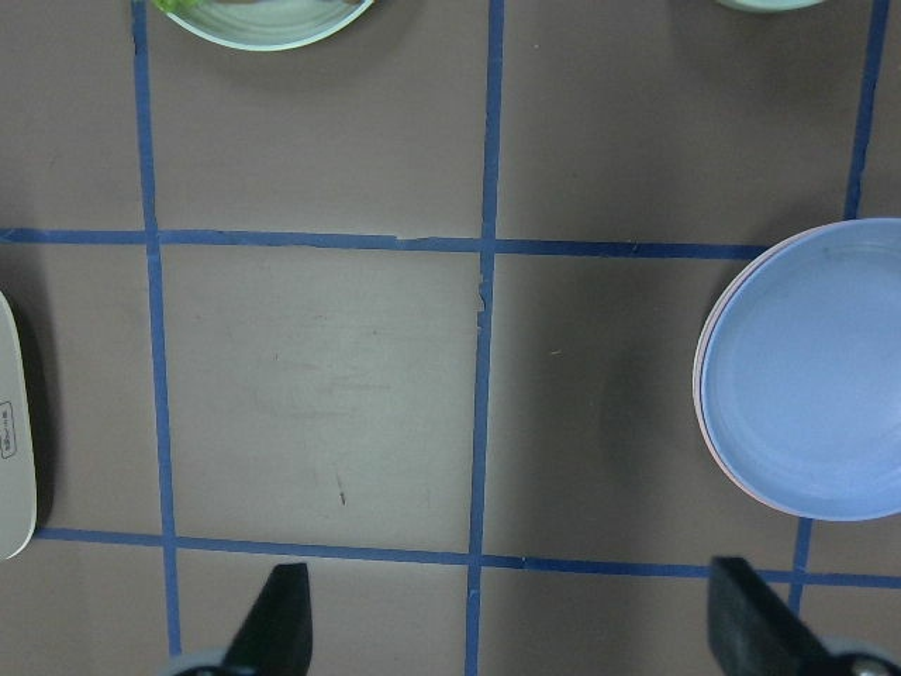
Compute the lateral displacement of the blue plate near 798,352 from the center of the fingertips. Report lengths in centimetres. 22.3 centimeters to the right
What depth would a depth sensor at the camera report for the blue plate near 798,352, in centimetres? 45.1 centimeters
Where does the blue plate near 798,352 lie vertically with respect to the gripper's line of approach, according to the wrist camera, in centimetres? 1.6 centimeters up
